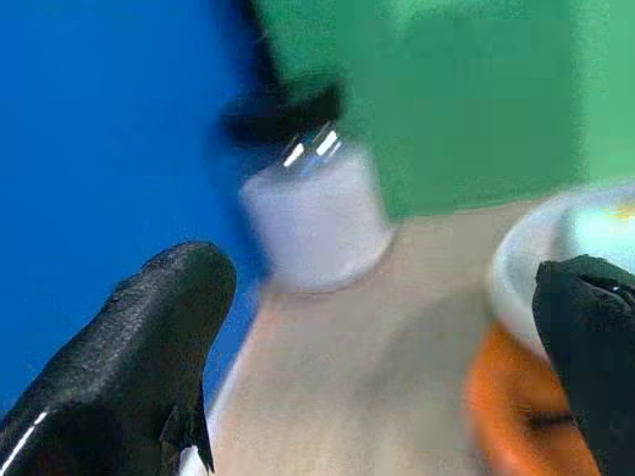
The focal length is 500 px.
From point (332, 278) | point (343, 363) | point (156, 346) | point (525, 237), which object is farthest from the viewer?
point (332, 278)

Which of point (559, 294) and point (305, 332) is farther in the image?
point (305, 332)

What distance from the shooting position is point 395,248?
0.430 metres

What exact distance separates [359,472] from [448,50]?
310 mm

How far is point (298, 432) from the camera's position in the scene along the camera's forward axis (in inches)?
11.56

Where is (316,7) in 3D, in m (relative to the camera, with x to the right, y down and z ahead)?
(0.000, -0.178, 0.381)

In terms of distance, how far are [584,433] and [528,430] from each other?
0.179 metres

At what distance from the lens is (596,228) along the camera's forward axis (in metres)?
0.227

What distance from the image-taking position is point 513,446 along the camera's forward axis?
0.227 m

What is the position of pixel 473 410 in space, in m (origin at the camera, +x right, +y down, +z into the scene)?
(0.079, 0.088, 0.248)

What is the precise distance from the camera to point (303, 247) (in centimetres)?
39.0

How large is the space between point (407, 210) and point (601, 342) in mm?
389

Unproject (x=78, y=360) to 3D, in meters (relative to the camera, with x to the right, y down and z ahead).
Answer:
(-0.030, 0.016, 0.064)

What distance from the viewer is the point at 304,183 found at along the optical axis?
36.9 cm

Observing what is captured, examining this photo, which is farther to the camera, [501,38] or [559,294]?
[501,38]

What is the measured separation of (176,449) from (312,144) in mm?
302

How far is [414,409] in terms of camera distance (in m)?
0.282

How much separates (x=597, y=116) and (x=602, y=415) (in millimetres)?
392

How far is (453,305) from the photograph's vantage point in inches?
13.66

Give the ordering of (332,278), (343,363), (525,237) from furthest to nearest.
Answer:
(332,278), (343,363), (525,237)

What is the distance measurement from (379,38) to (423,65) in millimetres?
41

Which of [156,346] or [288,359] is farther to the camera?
[288,359]

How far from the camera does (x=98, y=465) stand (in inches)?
2.42
